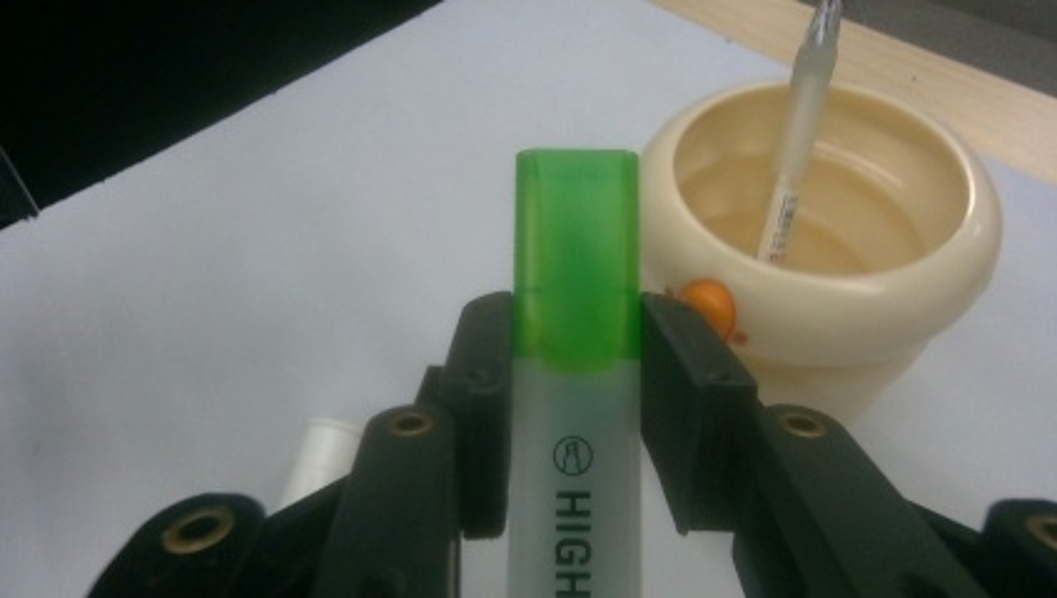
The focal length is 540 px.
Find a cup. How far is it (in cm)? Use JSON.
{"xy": [838, 315], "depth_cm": 13.2}
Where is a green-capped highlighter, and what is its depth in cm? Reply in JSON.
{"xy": [574, 482], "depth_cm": 8.0}
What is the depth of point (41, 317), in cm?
29.4
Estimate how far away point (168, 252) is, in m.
0.310
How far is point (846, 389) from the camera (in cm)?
16.2
